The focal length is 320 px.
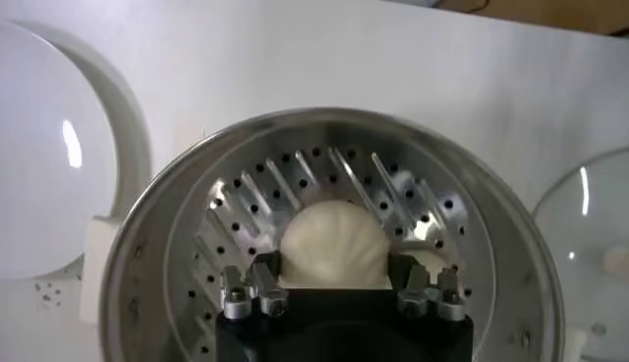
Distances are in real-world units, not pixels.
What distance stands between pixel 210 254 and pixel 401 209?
6.44 inches

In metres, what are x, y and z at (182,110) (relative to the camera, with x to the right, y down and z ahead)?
(-0.168, -0.089, 0.397)

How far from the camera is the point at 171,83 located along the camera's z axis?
392mm

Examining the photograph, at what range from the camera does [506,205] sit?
0.186 metres

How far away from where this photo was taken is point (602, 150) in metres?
0.390

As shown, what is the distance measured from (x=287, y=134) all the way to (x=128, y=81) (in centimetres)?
27.3

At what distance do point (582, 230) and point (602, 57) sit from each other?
0.687ft

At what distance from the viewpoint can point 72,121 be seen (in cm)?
39.9

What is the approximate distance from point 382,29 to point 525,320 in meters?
0.322

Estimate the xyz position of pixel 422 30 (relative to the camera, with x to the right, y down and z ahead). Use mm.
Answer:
(121, -178, 374)

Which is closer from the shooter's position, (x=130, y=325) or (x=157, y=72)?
(x=130, y=325)

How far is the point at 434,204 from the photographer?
25.4 centimetres

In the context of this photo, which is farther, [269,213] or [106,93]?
[106,93]

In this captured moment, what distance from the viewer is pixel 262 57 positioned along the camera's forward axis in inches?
15.12

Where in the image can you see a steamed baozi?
(334, 244)

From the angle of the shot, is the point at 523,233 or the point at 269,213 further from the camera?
the point at 269,213

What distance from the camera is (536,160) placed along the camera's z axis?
1.293ft

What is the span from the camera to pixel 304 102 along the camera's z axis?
391 mm
